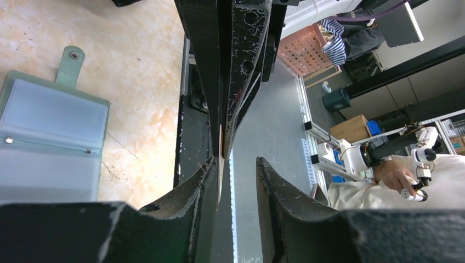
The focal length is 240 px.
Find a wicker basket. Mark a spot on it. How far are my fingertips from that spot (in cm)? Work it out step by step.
Where the fingertips would meet: at (236, 162), depth ≈ 14.9 cm
Wicker basket: at (301, 54), depth ≈ 86.3 cm
Forward = object depth - fingertip depth = 86.3 - 14.9 = 71.4 cm
Right of the fingertips ≈ 23.7 cm
Down from the fingertips ≈ -30.1 cm
Distance = √(forward² + right² + down²) = √(71.4² + 23.7² + (-30.1)²) = 81.0 cm
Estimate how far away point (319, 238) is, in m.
0.04
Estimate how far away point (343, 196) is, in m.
1.04
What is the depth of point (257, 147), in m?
0.57
